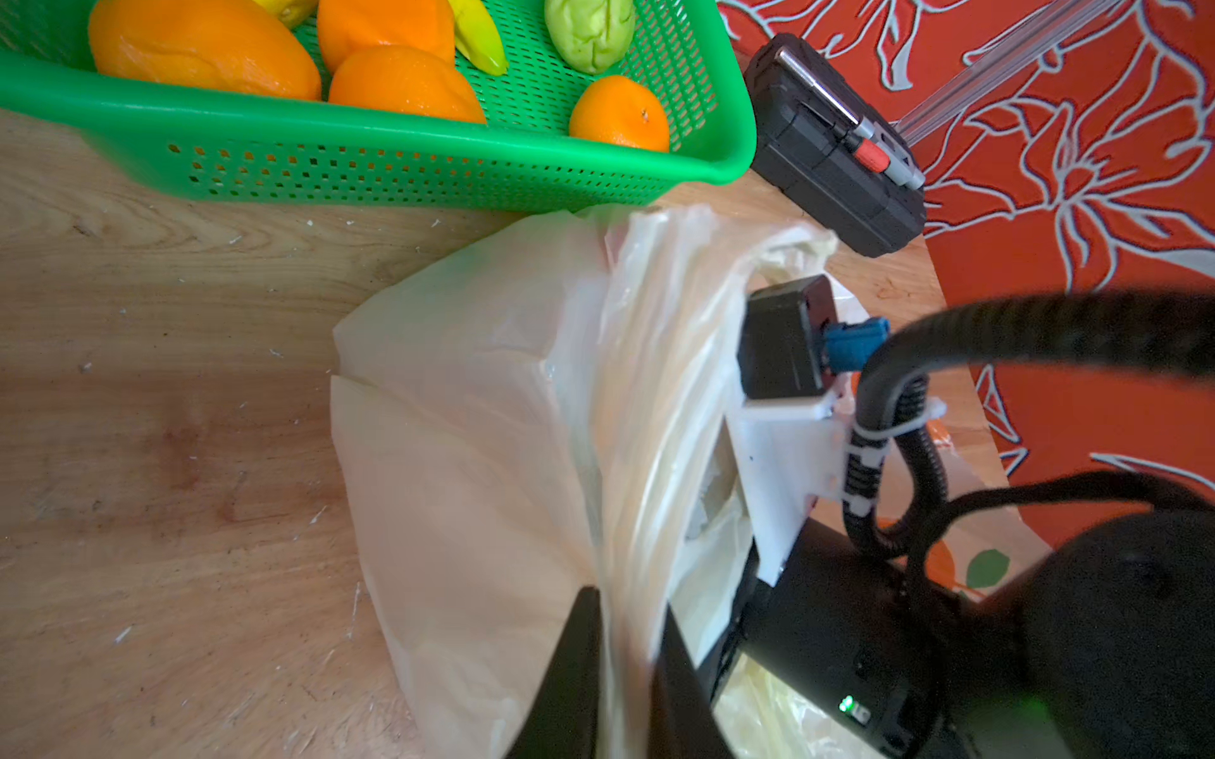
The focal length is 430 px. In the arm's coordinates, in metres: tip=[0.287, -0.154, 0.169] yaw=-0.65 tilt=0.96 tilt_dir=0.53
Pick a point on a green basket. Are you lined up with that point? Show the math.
Green basket: pixel (390, 167)
Going straight down, the gripper lands at: (468, 578)
Error right in the picture ≈ -0.069 m
Error up in the picture ≈ 0.167 m
Picture right, in the arm's axes = (cos(yaw), sin(yaw)) = (cos(-0.65), sin(-0.65)) = (0.796, -0.605)
Picture up, in the arm's axes = (-sin(yaw), cos(yaw)) = (0.605, 0.796)
Move = error right × picture right + error up × picture up = -0.069 × (0.796, -0.605) + 0.167 × (0.605, 0.796) = (0.046, 0.175) m
Goal = tip + move = (0.287, -0.154) + (0.046, 0.175) = (0.333, 0.021) m
Length of the move = √(0.046² + 0.175²) = 0.181 m
Lined up (within 0.02 m)? 0.181 ≥ 0.02, so no
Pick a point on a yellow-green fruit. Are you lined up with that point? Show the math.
Yellow-green fruit: pixel (478, 40)
Going straight down, the gripper lands at: (468, 578)
Error right in the picture ≈ -0.041 m (measured parallel to the ground, though from here the point appears right of the landing spot)
Error up in the picture ≈ 0.308 m
Picture right, in the arm's axes = (cos(yaw), sin(yaw)) = (cos(-0.65), sin(-0.65)) = (0.796, -0.605)
Picture up, in the arm's axes = (-sin(yaw), cos(yaw)) = (0.605, 0.796)
Move = error right × picture right + error up × picture up = -0.041 × (0.796, -0.605) + 0.308 × (0.605, 0.796) = (0.154, 0.270) m
Goal = tip + move = (0.287, -0.154) + (0.154, 0.270) = (0.441, 0.116) m
Length of the move = √(0.154² + 0.270²) = 0.311 m
Lined up (within 0.02 m)? 0.311 ≥ 0.02, so no
